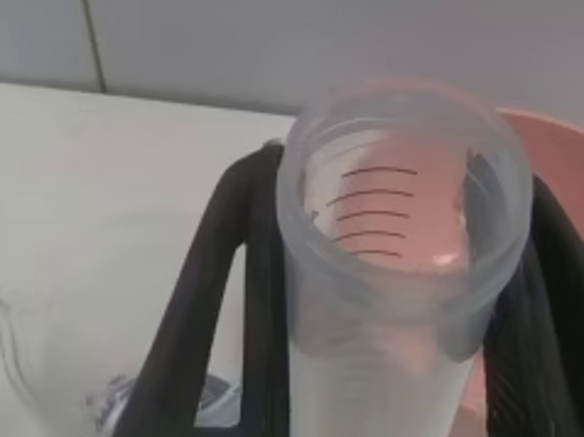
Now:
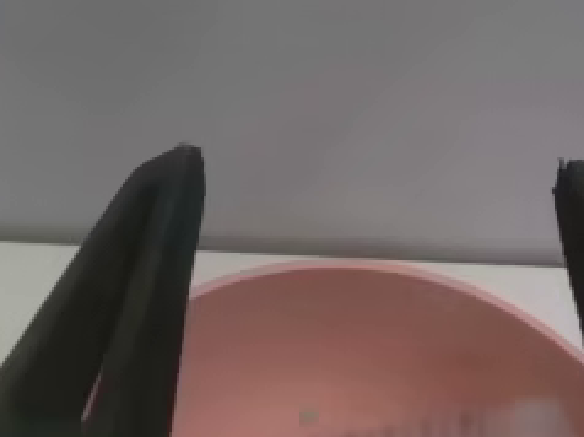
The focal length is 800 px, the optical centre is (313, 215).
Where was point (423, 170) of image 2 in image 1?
[550, 80]
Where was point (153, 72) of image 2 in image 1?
[385, 2]
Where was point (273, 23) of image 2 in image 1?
out of view
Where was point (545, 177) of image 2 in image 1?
out of view
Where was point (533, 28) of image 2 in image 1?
out of view
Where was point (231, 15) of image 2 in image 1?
out of view
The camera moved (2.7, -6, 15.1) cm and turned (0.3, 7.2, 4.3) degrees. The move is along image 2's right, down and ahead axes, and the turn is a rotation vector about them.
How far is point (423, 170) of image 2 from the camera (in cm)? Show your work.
Same point in image 1: (550, 80)
Lens distortion: small
With the camera's turn undone = (550, 80) rotated by (-0.3, -7.2, -4.3) degrees = (434, 75)
Parallax in y = 75 - 170 = -95 px
Pixels from centre = 75 - 215 = -140 px
Depth = (focal length × move down - pixels from centre × move ahead) / parallax = (800 × (-6) - (-140) × 15.1) / (-95) = (-4800 - (-2114)) / (-95) = -2686 / (-95) = 28.3 cm
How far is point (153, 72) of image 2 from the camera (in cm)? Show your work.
Same point in image 1: (385, 2)
Lens distortion: small
With the camera's turn undone = (385, 2) rotated by (-0.3, -7.2, -4.3) degrees = (268, 6)
Parallax in x = 268 - 153 = 115 px
Pixels from centre = 268 - 313 = -45 px
Depth = (focal length × move right - pixels from centre × move ahead) / parallax = (800 × 2.7 - (-45) × 15.1) / 115 = (2160 - (-679.5)) / 115 = 2839.5 / 115 = 24.7 cm
